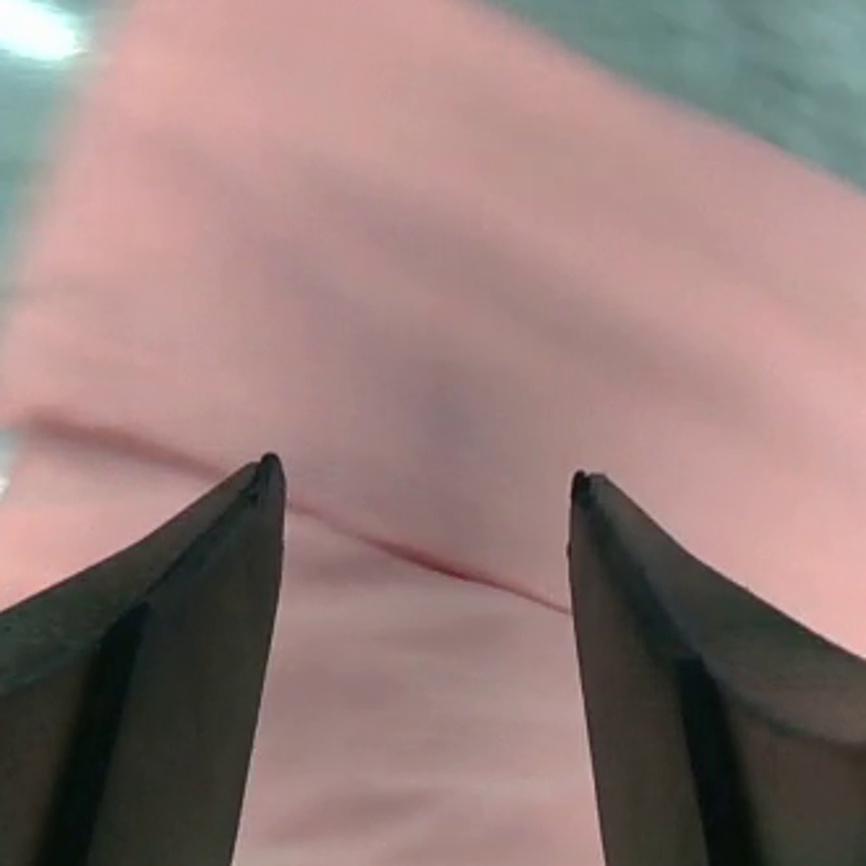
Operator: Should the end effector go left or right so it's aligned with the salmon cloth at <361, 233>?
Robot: left
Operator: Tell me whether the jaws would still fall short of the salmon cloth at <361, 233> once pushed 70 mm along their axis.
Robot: yes
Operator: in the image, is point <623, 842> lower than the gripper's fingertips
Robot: yes
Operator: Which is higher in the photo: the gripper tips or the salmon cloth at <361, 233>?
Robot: the salmon cloth at <361, 233>
